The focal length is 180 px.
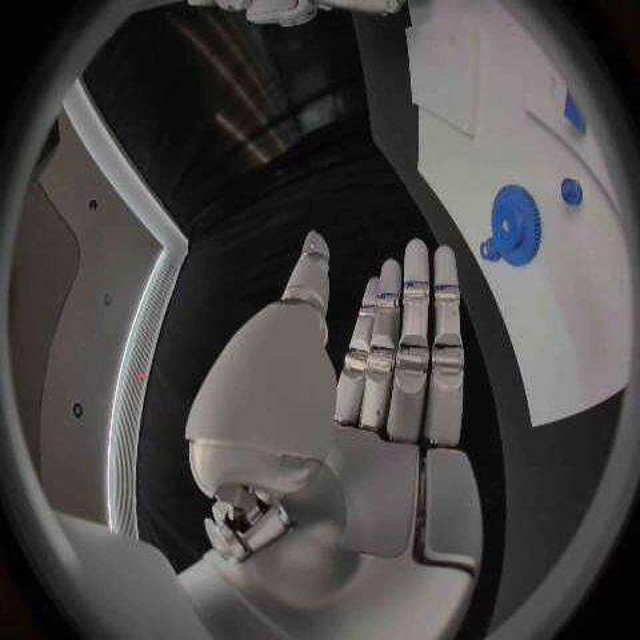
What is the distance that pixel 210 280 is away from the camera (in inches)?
42.80

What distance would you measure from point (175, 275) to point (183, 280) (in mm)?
153

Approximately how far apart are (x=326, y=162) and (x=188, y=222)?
1.269 metres

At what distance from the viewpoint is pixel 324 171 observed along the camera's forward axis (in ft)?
3.442

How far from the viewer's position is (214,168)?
1015 millimetres

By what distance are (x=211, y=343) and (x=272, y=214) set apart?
2.455 feet

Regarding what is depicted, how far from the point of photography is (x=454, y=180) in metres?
0.173

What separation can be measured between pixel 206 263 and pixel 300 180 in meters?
0.851

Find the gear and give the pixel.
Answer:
(512, 220)

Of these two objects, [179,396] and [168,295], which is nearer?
[179,396]

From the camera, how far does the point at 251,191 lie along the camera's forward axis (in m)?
1.193

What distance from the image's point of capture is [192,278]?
3.907 feet

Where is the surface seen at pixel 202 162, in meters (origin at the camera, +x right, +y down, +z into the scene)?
(-0.869, -0.924, 0.954)

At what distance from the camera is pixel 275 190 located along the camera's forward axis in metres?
1.169

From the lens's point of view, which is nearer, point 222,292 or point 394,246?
point 394,246

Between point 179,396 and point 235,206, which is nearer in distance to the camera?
point 179,396

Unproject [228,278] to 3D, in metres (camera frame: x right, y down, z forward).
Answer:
(-0.572, -0.208, 1.019)

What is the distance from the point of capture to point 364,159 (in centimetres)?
97.5
